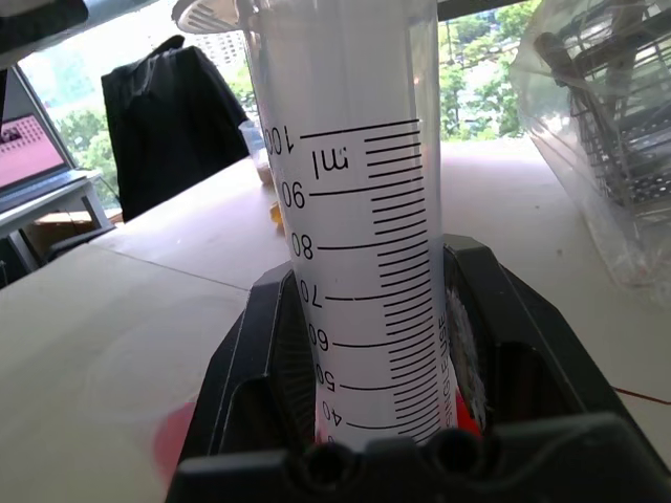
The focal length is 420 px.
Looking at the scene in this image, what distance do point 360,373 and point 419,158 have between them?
0.046 meters

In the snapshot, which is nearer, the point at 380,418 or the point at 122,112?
the point at 380,418

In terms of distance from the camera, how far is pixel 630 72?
0.803ft

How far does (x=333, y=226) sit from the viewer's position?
7.8 cm

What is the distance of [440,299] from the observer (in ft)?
0.293

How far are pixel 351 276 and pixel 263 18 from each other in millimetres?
49

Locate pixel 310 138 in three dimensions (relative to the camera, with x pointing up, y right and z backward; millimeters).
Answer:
(20, -4, -74)

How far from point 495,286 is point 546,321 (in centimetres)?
1.0

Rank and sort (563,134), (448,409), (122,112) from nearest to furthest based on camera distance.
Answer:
(448,409), (563,134), (122,112)

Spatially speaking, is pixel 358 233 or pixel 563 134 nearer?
pixel 358 233

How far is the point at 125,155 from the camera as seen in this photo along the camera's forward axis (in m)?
0.958

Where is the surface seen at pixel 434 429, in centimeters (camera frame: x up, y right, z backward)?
(-4.2, 2.4, -9.6)

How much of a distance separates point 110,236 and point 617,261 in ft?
2.024

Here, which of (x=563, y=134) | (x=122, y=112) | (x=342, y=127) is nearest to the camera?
(x=342, y=127)

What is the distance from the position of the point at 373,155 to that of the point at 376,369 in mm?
44

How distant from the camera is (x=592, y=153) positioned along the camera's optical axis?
10.78 inches

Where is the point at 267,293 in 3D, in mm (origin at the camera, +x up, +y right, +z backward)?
(-9, -13, -83)

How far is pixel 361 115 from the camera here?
7.2 centimetres

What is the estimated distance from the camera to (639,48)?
0.239 meters

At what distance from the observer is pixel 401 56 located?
0.072 meters

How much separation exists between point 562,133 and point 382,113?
266mm

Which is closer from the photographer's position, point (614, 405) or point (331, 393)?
point (614, 405)

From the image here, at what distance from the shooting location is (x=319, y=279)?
84 mm
